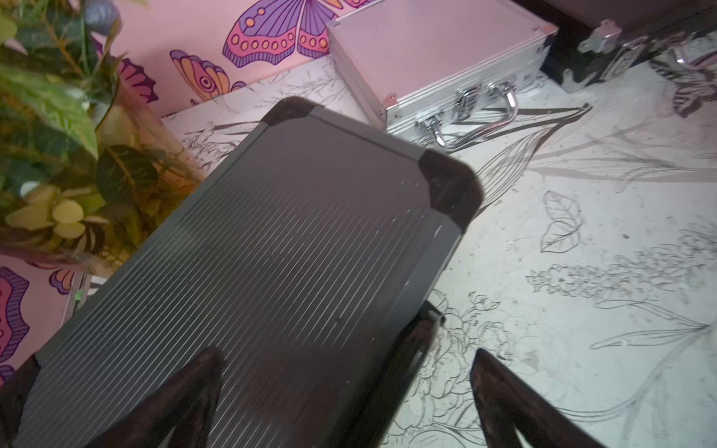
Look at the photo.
[INFO] the spot at pixel [146, 250] camera depth (cm): 20.0
[INFO] foreground pick, the spot at pixel [175, 90] vs the spot at pixel [407, 289]: spot at pixel [407, 289]
[INFO] distance from the spot at pixel [175, 90] to the spot at pixel [146, 250] (cm): 40.1
